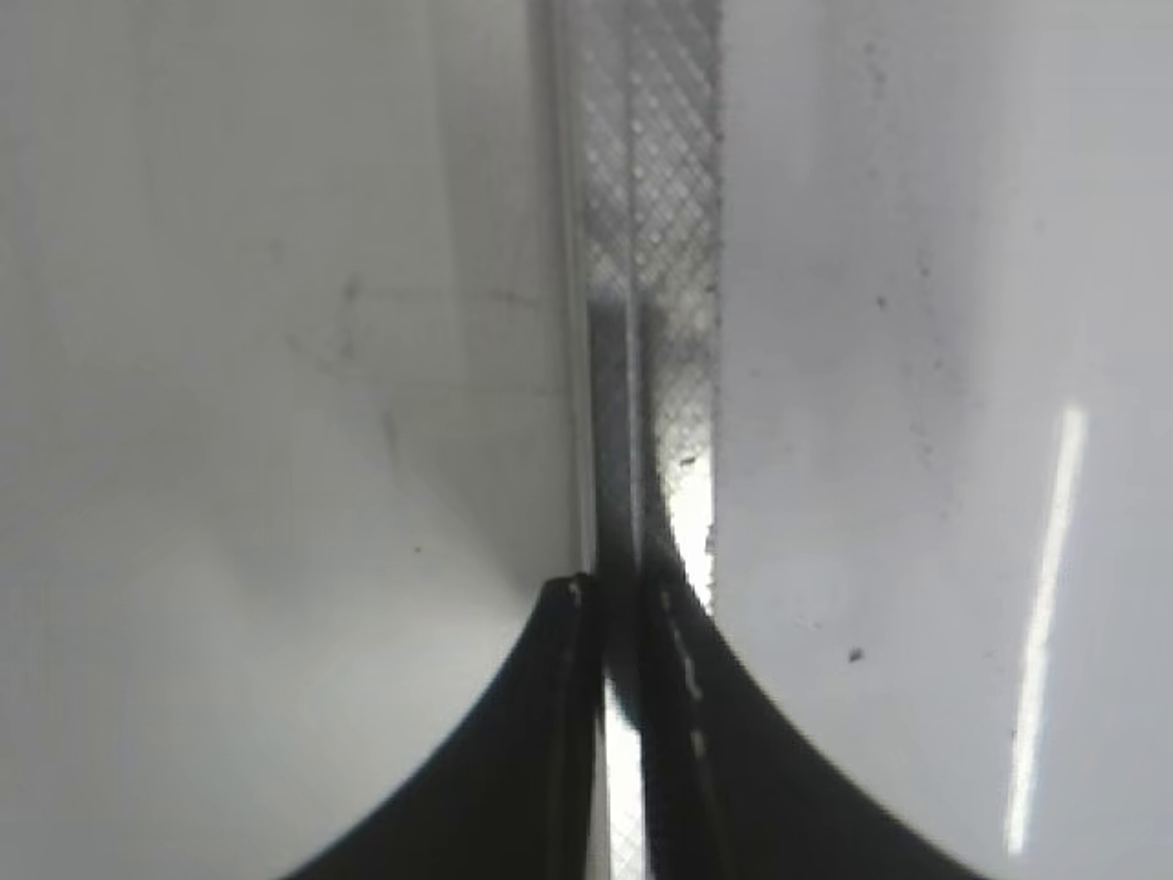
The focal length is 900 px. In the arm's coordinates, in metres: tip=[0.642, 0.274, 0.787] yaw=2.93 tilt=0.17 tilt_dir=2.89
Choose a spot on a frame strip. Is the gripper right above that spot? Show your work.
Frame strip: pixel (660, 274)
Spot straight below the gripper: (589, 597)
Gap right in the picture: about 0.007 m
Gap up in the picture: about 0.050 m
Picture right, in the arm's axes = (cos(yaw), sin(yaw)) = (cos(2.93), sin(2.93)) = (-0.978, 0.210)
Picture up, in the arm's axes = (-sin(yaw), cos(yaw)) = (-0.210, -0.978)
Move = gap right * picture right + gap up * picture up = 0.007 * (-0.978, 0.210) + 0.050 * (-0.210, -0.978) = (-0.017, -0.047) m
Target = tip + move = (0.642, 0.274) + (-0.017, -0.047) = (0.625, 0.227) m
Length of the move = sqrt((-0.017)^2 + (-0.047)^2) = 0.050 m
Lined up (within 0.02 m)? 0.050 >= 0.02, so no
